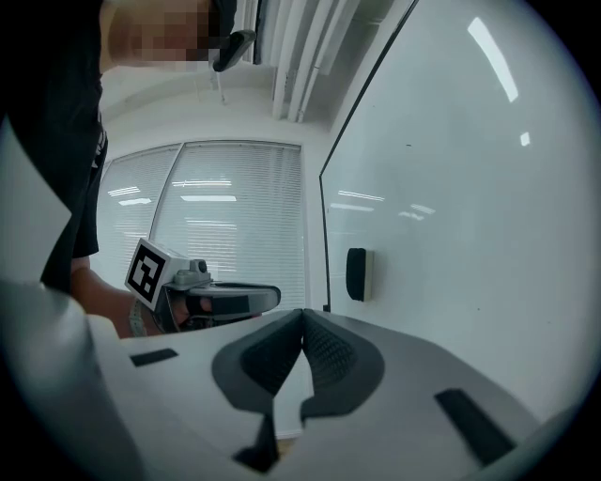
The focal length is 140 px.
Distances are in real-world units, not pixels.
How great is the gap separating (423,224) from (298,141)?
1.363 metres

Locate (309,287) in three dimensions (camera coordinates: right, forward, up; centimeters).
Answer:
(4.6, 87.9, -30.8)

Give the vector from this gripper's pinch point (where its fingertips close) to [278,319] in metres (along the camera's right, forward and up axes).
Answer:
(-0.008, -0.024, 0.002)

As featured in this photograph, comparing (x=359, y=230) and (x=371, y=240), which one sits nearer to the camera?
(x=371, y=240)

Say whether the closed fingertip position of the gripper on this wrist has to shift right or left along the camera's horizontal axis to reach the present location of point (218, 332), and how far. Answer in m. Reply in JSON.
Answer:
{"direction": "left", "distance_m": 0.037}

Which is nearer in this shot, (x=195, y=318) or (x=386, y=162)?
(x=195, y=318)

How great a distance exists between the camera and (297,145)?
1.160 m

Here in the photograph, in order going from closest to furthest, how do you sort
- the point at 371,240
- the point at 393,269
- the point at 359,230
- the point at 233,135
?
the point at 393,269 < the point at 371,240 < the point at 359,230 < the point at 233,135

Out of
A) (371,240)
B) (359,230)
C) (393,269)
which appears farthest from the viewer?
(359,230)

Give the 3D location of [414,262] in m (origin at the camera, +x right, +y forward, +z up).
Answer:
(0.172, 0.183, -0.035)

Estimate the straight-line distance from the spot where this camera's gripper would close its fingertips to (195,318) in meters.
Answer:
0.120

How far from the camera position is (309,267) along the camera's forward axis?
0.906 m

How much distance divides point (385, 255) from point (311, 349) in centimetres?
23.2

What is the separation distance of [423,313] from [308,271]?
2.530 feet

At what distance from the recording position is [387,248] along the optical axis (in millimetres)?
245

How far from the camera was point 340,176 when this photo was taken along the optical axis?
45.0cm

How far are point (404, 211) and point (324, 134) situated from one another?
148.8 cm

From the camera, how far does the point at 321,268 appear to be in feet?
3.005

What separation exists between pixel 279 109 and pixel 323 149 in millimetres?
621

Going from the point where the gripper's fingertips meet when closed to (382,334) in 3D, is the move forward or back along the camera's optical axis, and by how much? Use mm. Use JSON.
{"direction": "back", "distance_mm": 42}

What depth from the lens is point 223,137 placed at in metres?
1.030

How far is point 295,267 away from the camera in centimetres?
92.3

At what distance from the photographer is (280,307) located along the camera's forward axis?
0.844 metres

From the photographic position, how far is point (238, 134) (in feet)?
3.558

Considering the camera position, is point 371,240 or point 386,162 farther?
point 371,240

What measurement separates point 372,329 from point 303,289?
87.6 cm

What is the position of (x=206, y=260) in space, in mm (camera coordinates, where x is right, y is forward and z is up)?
(-626, 817, -136)
